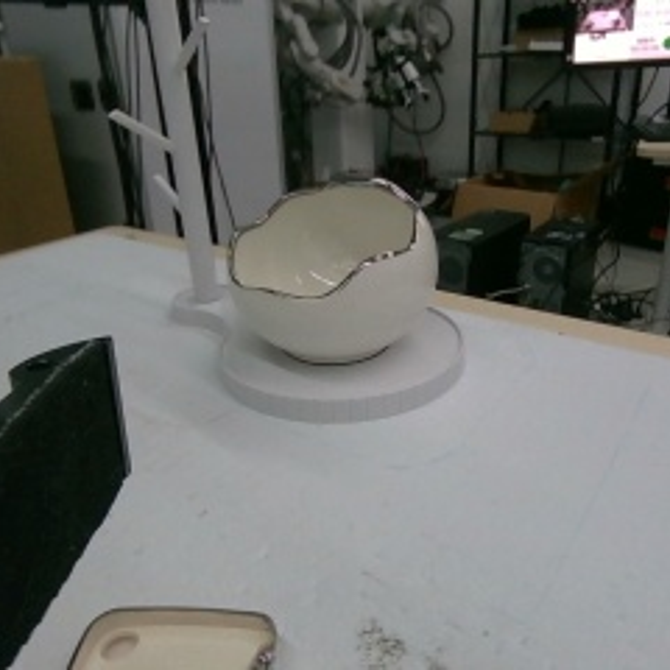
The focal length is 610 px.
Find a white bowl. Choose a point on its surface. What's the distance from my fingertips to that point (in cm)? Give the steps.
Where the fingertips would meet: pixel (393, 370), depth ≈ 11.2 cm
White bowl: pixel (336, 258), depth ≈ 43.4 cm
Ahead = object depth - fingertip depth = 43.4 - 11.2 = 32.2 cm
Right of the fingertips ≈ -1.5 cm
Down from the fingertips ≈ -6.1 cm
Distance = sqrt(ahead^2 + right^2 + down^2) = sqrt(32.2^2 + (-1.5)^2 + (-6.1)^2) = 32.8 cm
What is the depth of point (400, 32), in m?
2.98
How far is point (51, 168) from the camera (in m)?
1.96
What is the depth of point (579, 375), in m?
0.38
